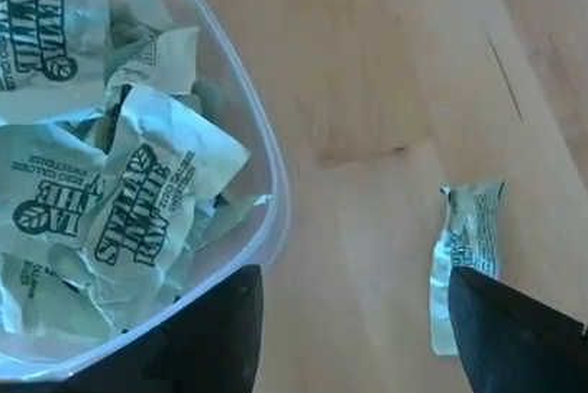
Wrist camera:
Operator: Which way and how far, horizontally and vertically, to line the fingers up with the pale wrapper near (177, 158) in millimetres? Use signs: + is right and up.
Robot: (-46, 25)
Operator: Along the approach direction, how far is the pale wrapper near (177, 158) past the fingertips in millimetres?
Robot: 21
Operator: How much further along its pointing direction must the tool tip go to reach the level of the packet near (467, 242) in millimetres?
Robot: 40
Operator: is the packet near (467, 242) more right than the gripper fingers
Robot: yes
